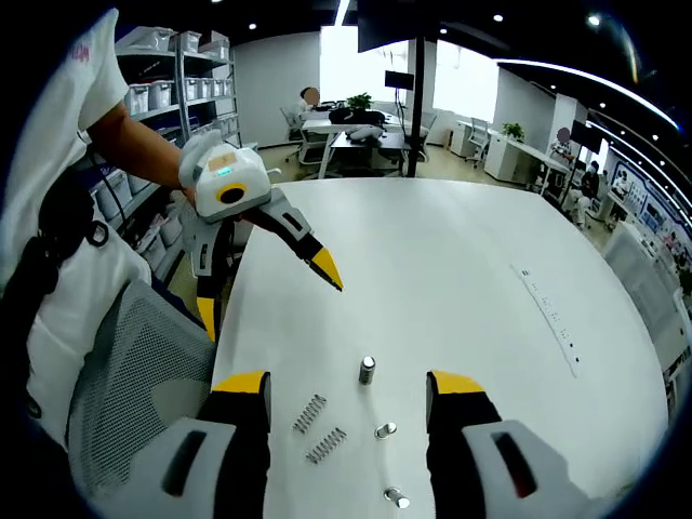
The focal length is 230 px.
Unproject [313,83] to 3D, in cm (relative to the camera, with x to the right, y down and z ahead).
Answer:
(-67.4, -337.5, 312.4)

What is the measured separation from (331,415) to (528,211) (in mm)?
866

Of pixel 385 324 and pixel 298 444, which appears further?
pixel 385 324

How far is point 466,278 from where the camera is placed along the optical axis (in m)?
0.387

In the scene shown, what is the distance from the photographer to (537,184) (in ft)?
9.268

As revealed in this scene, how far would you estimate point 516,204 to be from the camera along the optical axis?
65.5cm

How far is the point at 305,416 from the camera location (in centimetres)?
22.2

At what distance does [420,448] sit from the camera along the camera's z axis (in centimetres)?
19.1

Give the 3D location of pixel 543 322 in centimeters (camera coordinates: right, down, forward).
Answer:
(36.0, 10.1, 30.2)

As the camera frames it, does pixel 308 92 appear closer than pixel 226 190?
No

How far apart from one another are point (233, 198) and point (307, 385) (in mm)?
227

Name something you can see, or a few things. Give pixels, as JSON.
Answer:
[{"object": "grey mesh chair", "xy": [131, 378]}]

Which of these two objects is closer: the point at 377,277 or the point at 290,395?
the point at 290,395

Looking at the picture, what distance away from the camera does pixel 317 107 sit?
233.3cm

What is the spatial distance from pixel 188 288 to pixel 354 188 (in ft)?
4.637

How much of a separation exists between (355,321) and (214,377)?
0.220m

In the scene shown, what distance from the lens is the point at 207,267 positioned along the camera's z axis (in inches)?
7.86

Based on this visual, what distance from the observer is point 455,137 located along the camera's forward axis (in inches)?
146.81
